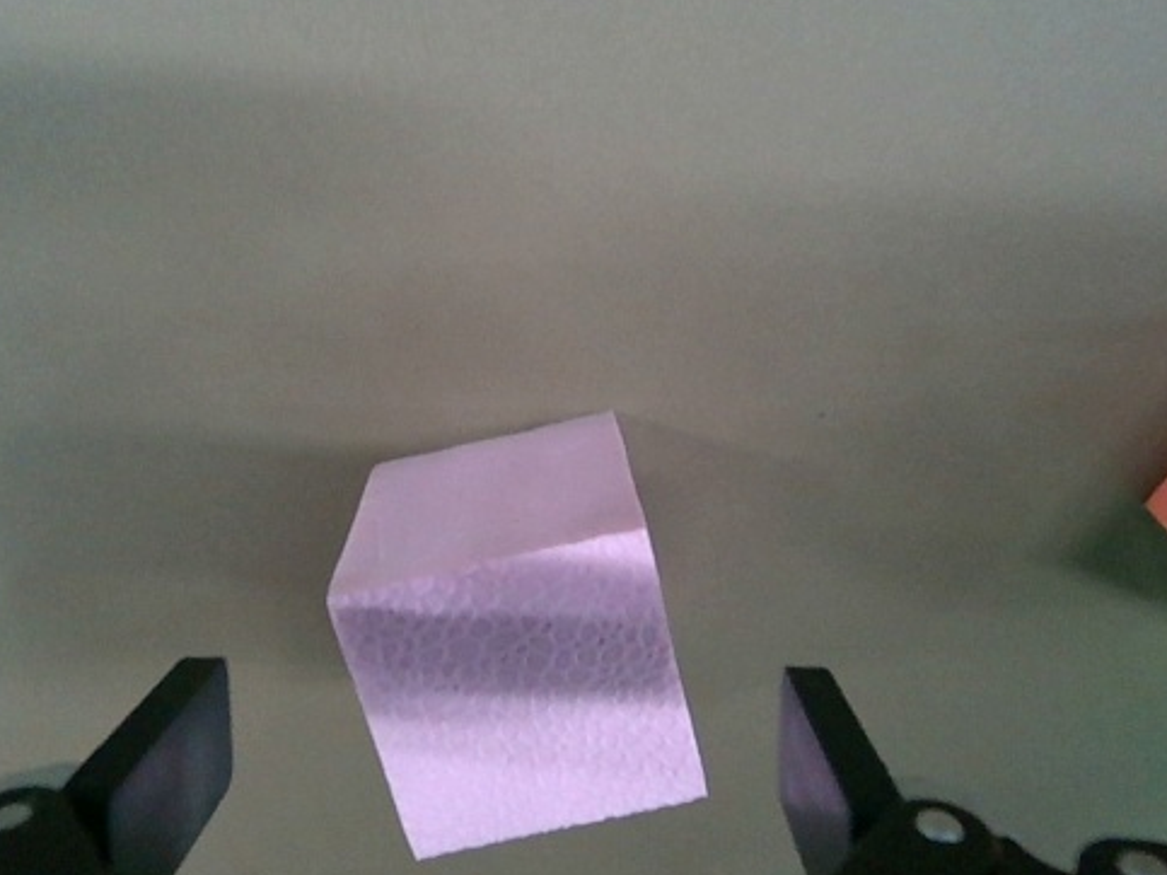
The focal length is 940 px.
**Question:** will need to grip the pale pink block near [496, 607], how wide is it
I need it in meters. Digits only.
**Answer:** 0.056

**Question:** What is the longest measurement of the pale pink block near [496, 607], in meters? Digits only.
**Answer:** 0.080

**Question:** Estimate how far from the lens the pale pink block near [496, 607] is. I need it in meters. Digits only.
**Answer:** 0.162

